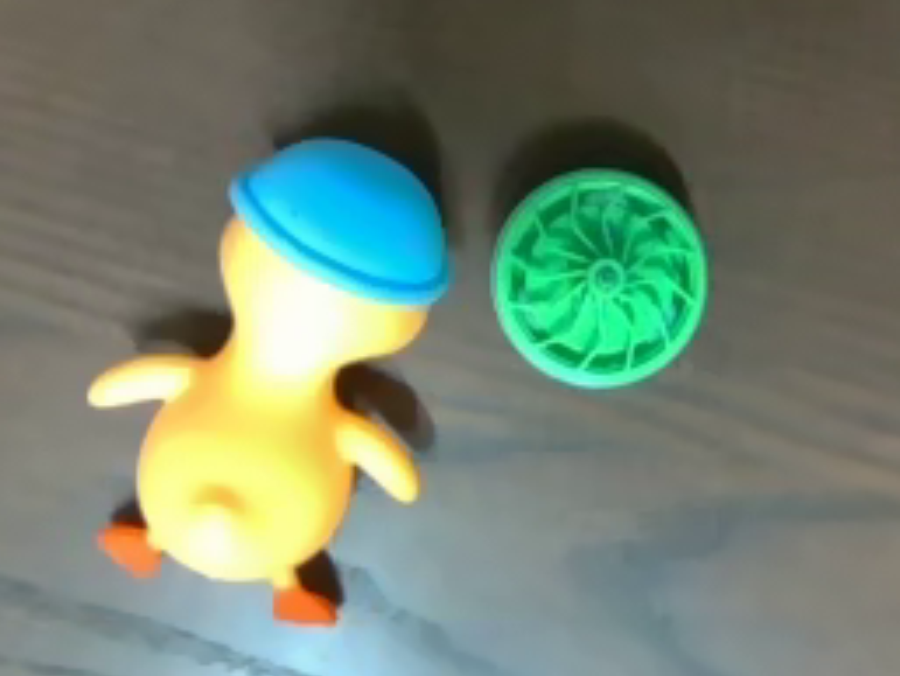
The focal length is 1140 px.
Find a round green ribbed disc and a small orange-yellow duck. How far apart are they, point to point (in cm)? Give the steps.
Round green ribbed disc: pixel (604, 257), depth: about 26.8 cm
Small orange-yellow duck: pixel (260, 450), depth: about 25.3 cm
Difference in the image plane: about 8.9 cm
Depth difference = 26.8 - 25.3 = 1.5 cm
Total distance = sqrt(difference in the image plane^2 + depth difference^2) = sqrt(8.9^2 + 1.5^2) = 9.0 cm
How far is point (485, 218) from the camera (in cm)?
29.4
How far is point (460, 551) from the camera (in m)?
0.30
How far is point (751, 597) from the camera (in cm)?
29.9
